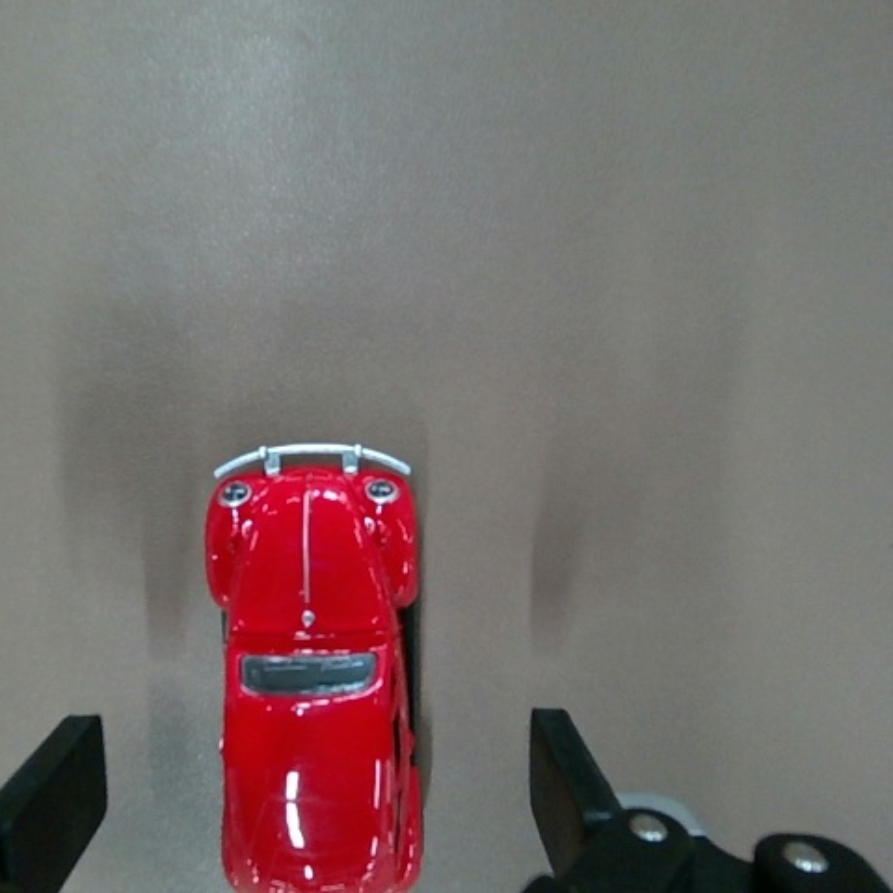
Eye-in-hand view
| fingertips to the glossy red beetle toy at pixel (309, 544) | 4.7 centimeters |
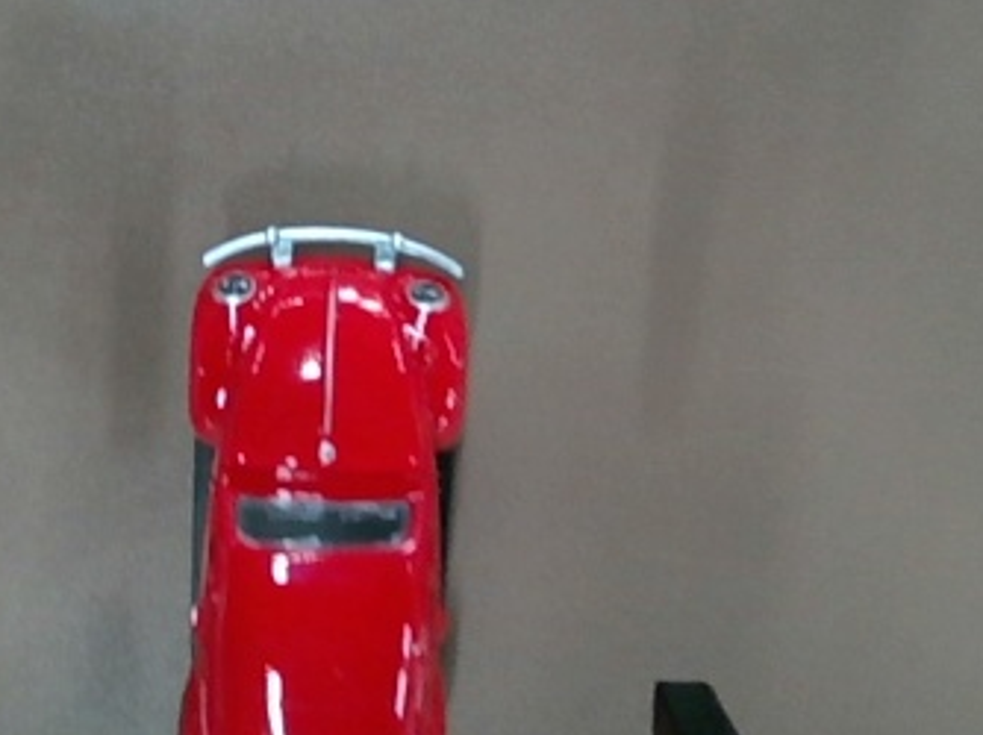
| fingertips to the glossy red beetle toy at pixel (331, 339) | 5.5 centimeters |
